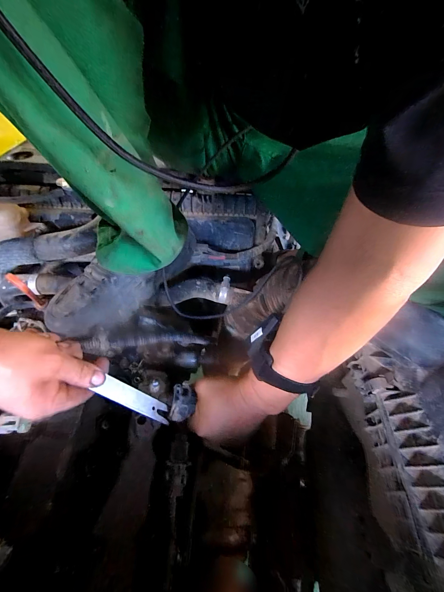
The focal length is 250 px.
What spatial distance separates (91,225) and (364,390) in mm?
442

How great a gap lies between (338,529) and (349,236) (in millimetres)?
428

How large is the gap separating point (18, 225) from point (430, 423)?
2.122 ft

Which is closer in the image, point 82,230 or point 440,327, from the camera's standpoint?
point 440,327

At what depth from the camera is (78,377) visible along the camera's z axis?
0.257 metres

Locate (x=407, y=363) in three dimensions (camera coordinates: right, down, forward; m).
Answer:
(0.196, 0.071, 0.266)

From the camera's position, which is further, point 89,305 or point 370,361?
point 89,305

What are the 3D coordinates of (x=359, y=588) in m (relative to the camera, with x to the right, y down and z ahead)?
(0.173, 0.368, 0.316)

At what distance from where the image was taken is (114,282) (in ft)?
1.176

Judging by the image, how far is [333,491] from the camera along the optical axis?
38.8 cm

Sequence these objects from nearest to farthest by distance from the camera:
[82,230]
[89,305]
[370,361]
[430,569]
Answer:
[430,569]
[370,361]
[89,305]
[82,230]

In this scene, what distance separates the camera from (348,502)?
0.362 m

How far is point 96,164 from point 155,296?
0.885 feet

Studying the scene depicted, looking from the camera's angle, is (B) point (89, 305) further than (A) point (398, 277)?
Yes

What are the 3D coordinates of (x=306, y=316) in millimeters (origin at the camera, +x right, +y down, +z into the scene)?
(78, 19, 232)

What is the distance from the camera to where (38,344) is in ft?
0.772

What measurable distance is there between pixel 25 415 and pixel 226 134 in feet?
1.259

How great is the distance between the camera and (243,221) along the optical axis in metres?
0.474

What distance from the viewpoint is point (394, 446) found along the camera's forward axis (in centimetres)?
25.3

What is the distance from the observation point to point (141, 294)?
40.5cm

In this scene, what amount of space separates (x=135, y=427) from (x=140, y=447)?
0.95 inches

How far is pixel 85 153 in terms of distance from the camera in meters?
0.171

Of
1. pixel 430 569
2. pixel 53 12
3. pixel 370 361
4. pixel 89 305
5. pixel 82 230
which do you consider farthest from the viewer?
pixel 82 230
